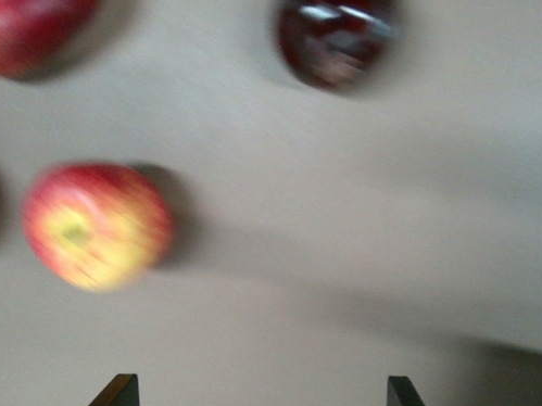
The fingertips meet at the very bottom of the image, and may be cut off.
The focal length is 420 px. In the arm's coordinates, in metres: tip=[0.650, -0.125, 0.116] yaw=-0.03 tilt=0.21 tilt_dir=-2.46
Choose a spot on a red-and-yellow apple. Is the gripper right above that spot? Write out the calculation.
Red-and-yellow apple: pixel (97, 227)
Spot straight below the gripper: (302, 291)
Offset right in the image ≈ -0.103 m
Offset up in the image ≈ 0.055 m
Image right, in the arm's axes = (cos(yaw), sin(yaw)) = (cos(-0.03), sin(-0.03)) = (1.000, -0.030)
Image up, in the arm's axes = (-sin(yaw), cos(yaw)) = (0.030, 1.000)
Move = offset right × image right + offset up × image up = -0.103 × (1.000, -0.030) + 0.055 × (0.030, 1.000) = (-0.101, 0.058) m
Target = tip + move = (0.650, -0.125) + (-0.101, 0.058) = (0.549, -0.067) m
Distance to move = √((-0.101)² + 0.058²) = 0.116 m
Lined up (within 0.02 m)? 0.116 ≥ 0.02, so no
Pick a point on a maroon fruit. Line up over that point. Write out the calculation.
Maroon fruit: pixel (337, 29)
Spot straight below the gripper: (302, 291)
Offset right in the image ≈ 0.026 m
Offset up in the image ≈ 0.148 m
Image right, in the arm's axes = (cos(yaw), sin(yaw)) = (cos(-0.03), sin(-0.03)) = (1.000, -0.030)
Image up, in the arm's axes = (-sin(yaw), cos(yaw)) = (0.030, 1.000)
Move = offset right × image right + offset up × image up = 0.026 × (1.000, -0.030) + 0.148 × (0.030, 1.000) = (0.030, 0.147) m
Target = tip + move = (0.650, -0.125) + (0.030, 0.147) = (0.680, 0.022) m
Distance to move = √(0.030² + 0.147²) = 0.150 m
Lined up to begin with (within 0.02 m)? 0.150 ≥ 0.02, so no
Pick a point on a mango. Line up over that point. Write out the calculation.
Mango: pixel (14, 18)
Spot straight below the gripper: (302, 291)
Offset right in the image ≈ -0.145 m
Offset up in the image ≈ 0.165 m
Image right, in the arm's axes = (cos(yaw), sin(yaw)) = (cos(-0.03), sin(-0.03)) = (1.000, -0.030)
Image up, in the arm's axes = (-sin(yaw), cos(yaw)) = (0.030, 1.000)
Move = offset right × image right + offset up × image up = -0.145 × (1.000, -0.030) + 0.165 × (0.030, 1.000) = (-0.140, 0.169) m
Target = tip + move = (0.650, -0.125) + (-0.140, 0.169) = (0.510, 0.044) m
Distance to move = √((-0.140)² + 0.169²) = 0.219 m
Lined up to begin with (within 0.02 m)? 0.219 ≥ 0.02, so no
